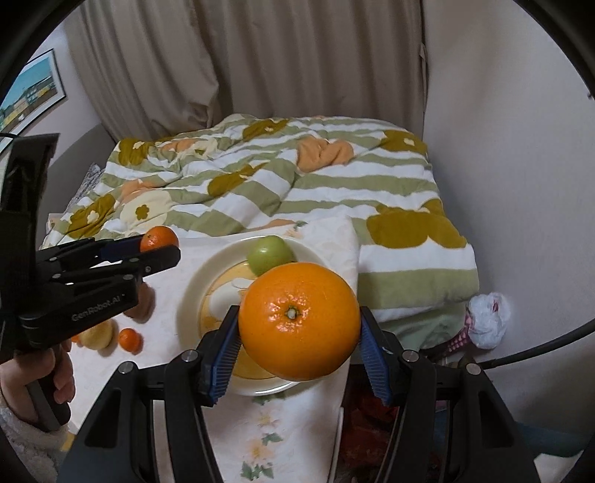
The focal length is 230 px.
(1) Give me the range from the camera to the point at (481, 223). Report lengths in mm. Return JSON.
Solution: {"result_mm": 573}
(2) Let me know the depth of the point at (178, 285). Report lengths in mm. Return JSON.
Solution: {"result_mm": 315}
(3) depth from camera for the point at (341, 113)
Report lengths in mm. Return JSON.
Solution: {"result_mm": 1131}
